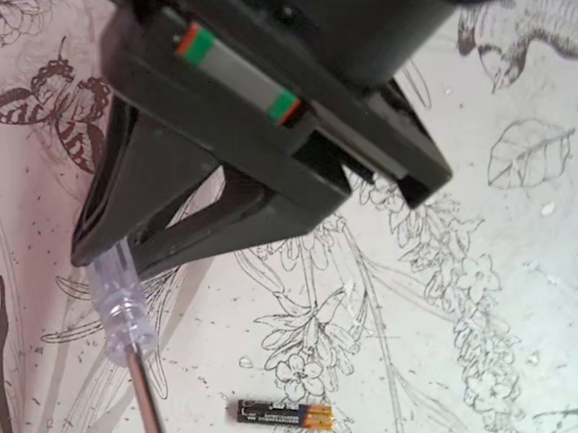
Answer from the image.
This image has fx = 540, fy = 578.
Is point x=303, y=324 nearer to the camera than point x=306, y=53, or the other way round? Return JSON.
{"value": "point x=306, y=53"}
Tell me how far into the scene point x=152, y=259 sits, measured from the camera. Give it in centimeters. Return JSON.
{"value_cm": 17.0}
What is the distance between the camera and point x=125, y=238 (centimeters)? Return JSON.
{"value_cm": 16.7}
